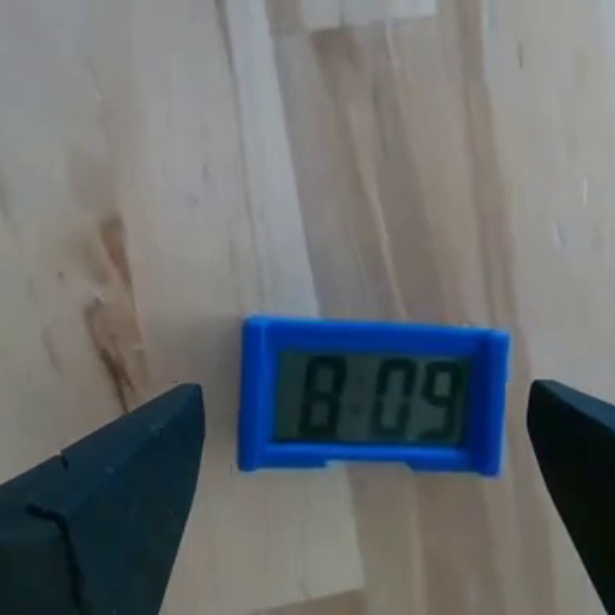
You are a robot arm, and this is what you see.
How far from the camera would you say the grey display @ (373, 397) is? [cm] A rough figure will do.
The depth is 13 cm.

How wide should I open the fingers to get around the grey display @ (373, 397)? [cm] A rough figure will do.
Around 3 cm across.

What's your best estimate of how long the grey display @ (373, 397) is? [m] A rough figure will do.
I'd put the grey display @ (373, 397) at 0.06 m.

